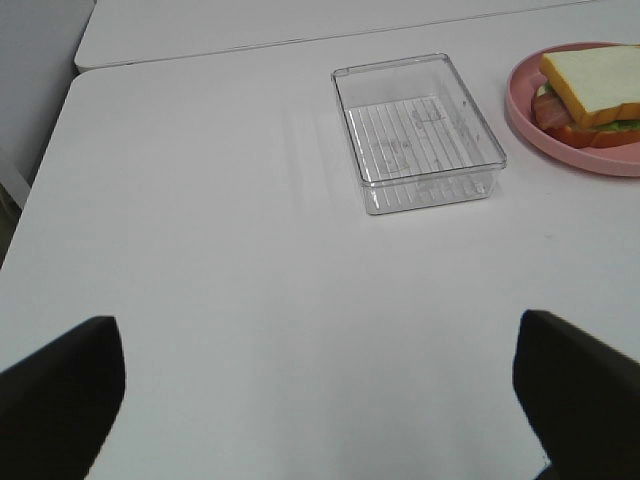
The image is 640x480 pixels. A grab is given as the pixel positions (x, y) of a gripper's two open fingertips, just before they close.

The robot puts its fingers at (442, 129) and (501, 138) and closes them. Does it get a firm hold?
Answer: Yes

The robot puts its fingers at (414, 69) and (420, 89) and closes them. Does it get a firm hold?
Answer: Yes

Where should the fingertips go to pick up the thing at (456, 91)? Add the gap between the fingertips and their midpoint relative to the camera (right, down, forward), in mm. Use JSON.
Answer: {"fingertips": [[449, 143], [490, 123]], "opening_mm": 55, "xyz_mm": [158, -88, 513]}

